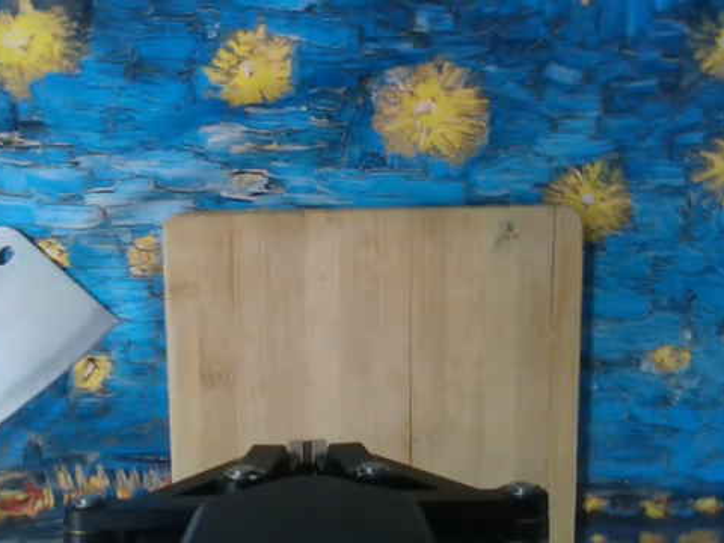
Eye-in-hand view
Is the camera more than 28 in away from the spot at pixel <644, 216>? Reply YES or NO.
NO.
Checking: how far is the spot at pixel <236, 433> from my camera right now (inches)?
15.4 in.
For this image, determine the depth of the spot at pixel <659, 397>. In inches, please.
16.8 in.
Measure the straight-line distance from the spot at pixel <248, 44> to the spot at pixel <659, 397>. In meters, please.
0.320 m.
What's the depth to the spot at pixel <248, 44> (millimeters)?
375 mm.
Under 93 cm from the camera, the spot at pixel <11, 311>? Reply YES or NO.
YES.
